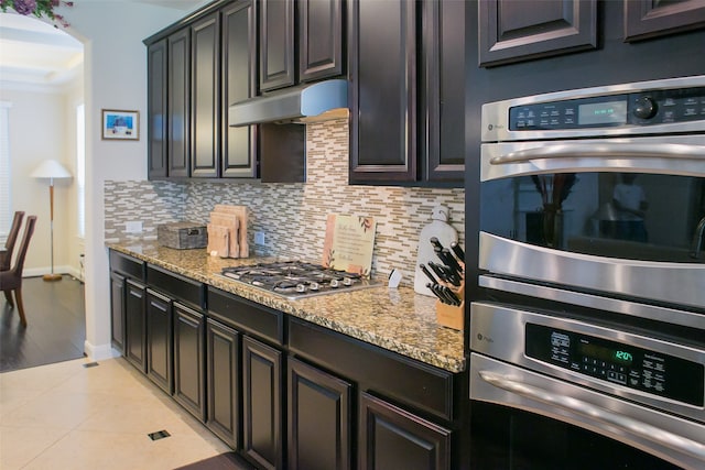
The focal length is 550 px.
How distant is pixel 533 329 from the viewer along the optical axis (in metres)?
1.25

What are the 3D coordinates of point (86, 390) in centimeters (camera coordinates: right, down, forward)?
(-179, 105, 370)

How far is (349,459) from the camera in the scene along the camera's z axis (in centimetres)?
192

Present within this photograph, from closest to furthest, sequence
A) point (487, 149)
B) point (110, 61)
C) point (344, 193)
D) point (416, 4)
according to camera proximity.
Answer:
point (487, 149) < point (416, 4) < point (344, 193) < point (110, 61)

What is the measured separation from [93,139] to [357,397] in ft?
11.0

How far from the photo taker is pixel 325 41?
244 centimetres

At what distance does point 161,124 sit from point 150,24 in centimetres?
87

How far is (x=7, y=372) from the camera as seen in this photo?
13.2 feet

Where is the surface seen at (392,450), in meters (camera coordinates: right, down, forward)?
(0.13, 0.68, 1.74)

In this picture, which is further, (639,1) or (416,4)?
(416,4)

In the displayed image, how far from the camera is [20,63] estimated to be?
7047 mm

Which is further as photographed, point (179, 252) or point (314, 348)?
point (179, 252)

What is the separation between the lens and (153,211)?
4.58 meters

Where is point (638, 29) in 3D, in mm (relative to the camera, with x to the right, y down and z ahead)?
(551, -397, 1059)

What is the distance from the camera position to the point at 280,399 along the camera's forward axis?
2.31m

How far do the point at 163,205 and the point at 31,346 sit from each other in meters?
1.64

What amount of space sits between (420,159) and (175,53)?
107 inches

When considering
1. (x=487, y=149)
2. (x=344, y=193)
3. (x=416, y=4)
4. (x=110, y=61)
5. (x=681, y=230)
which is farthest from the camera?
(x=110, y=61)

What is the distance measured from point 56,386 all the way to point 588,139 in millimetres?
3836

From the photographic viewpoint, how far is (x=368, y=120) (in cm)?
219

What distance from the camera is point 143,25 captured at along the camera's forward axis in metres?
4.41

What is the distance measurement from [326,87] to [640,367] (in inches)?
63.3
